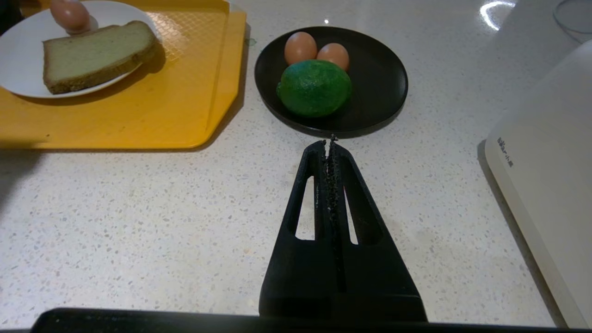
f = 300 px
Need depth of the white appliance at 550,185 from the camera. Give it in mm.
256
Need to know how much deeper the spot at 420,18 is than the spot at 40,88. Give it in mm.
142
Camera distance of the spot at 24,106? Give it in mm.
357
